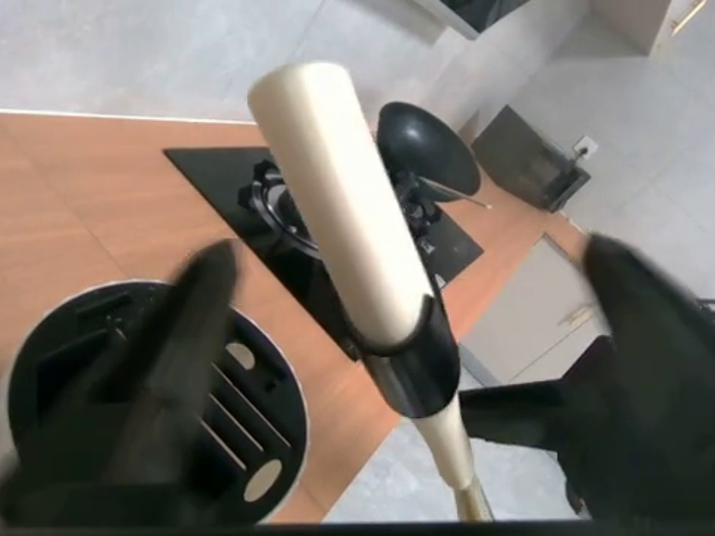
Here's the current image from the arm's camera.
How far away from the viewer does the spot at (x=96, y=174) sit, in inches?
24.0 in
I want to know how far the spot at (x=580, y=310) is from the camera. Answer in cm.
181.0 cm
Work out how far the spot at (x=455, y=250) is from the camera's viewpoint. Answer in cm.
109.9 cm
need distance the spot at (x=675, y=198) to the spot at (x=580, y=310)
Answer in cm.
52.9 cm
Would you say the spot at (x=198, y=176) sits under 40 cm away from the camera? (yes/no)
no
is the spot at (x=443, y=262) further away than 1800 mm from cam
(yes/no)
no
